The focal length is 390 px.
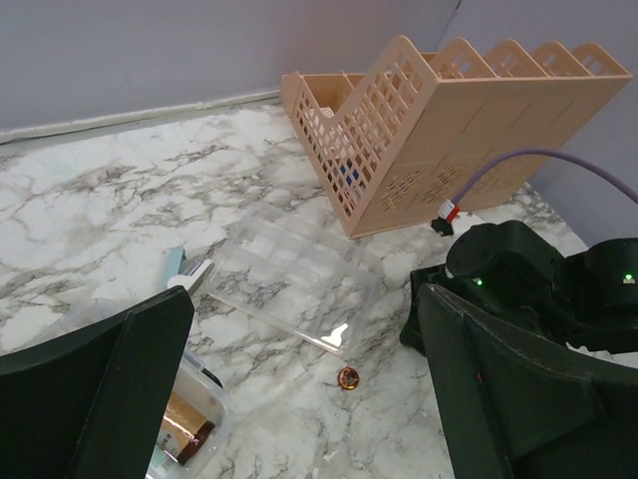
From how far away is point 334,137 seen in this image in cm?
56.3

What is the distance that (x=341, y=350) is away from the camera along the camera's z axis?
1.605ft

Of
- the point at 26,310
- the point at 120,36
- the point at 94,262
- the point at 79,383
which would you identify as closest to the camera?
the point at 79,383

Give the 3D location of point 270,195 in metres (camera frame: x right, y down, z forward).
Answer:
(-0.078, -0.075, 0.589)

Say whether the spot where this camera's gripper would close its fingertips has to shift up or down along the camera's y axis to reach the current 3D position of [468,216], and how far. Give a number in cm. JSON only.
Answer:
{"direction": "up", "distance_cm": 5.2}

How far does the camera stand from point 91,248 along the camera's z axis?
1.552 ft

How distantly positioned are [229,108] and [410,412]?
1.791 ft

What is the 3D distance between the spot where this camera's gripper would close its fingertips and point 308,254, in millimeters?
401

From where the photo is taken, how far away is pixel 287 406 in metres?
0.438

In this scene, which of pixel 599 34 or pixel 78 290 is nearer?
pixel 78 290

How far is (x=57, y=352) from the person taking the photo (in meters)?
0.083

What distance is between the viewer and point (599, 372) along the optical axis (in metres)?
0.064

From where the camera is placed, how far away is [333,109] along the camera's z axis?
2.277 ft

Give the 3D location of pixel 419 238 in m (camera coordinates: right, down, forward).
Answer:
(0.153, -0.011, 0.621)

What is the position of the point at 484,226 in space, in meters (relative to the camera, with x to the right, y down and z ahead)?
(0.141, -0.016, 0.339)

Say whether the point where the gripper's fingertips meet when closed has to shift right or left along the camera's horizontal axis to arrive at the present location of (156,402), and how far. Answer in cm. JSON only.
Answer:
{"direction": "left", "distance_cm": 4.3}

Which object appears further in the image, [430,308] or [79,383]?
[430,308]

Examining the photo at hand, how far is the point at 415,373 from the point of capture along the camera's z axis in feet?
1.637

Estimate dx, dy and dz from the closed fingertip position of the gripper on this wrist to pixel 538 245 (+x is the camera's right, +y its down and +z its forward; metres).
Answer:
(0.183, -0.017, 0.167)

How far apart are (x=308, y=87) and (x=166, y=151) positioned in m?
0.239

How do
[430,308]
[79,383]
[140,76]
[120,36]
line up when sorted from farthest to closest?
[140,76] > [120,36] > [430,308] > [79,383]

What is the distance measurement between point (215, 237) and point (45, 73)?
0.991 ft

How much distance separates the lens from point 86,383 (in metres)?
0.083

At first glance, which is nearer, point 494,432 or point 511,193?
point 494,432

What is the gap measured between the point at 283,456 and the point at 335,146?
0.404 m

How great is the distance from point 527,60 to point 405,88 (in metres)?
0.163

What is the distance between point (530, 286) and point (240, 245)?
1.159ft
